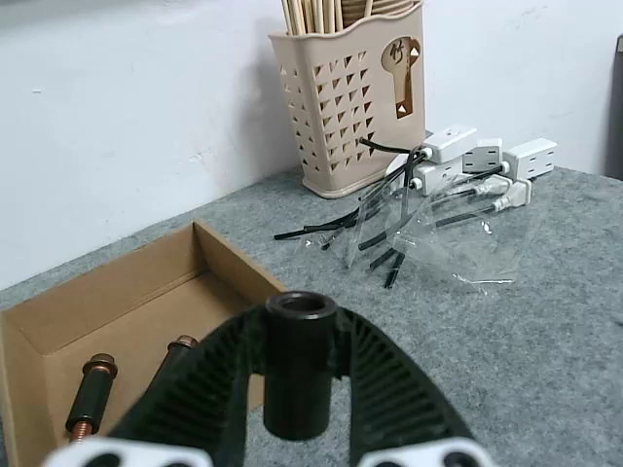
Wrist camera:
The upright sleeve at pixel (297, 389) appears at a camera distance of 115 mm.
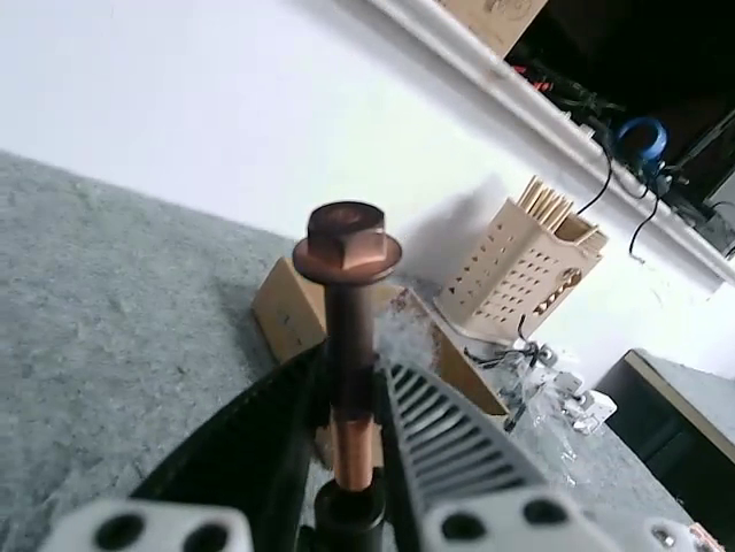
The surface at (272, 60) appears at a camera distance of 441 mm.
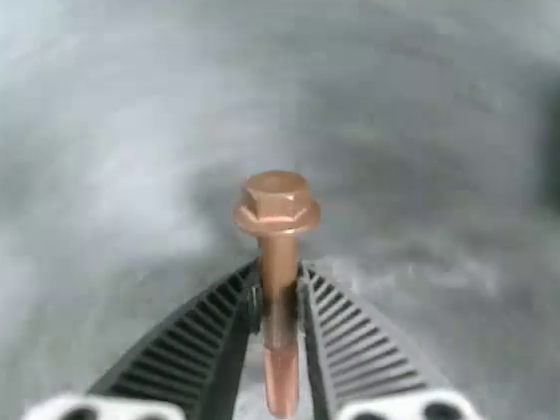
The copper bolt at pixel (277, 208) appears at a camera distance of 112 mm.
